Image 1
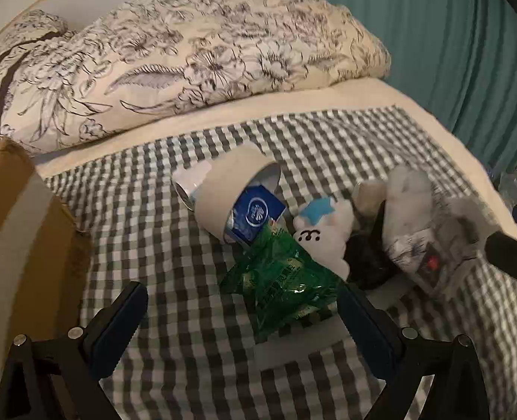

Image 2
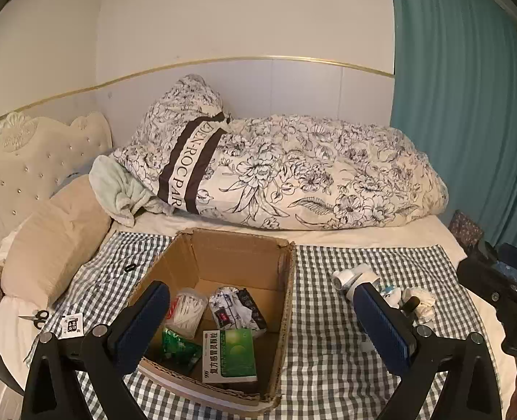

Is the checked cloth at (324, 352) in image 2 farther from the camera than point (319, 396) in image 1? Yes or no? Yes.
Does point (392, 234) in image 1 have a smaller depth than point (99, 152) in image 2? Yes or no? Yes.
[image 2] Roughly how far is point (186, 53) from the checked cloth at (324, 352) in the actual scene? 154.3 centimeters.
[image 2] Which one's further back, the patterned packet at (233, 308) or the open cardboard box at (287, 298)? The patterned packet.
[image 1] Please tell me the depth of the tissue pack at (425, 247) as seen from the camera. 13.6 centimeters.
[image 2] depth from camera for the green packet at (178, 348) 31.6 centimeters.
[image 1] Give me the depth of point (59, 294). 12.3 centimeters.
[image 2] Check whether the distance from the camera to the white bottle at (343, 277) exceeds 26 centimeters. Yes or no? Yes.
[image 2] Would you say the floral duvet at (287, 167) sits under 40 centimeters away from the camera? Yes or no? No.
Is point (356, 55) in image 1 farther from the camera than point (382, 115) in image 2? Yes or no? No.
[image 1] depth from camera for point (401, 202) 13.8 centimeters.
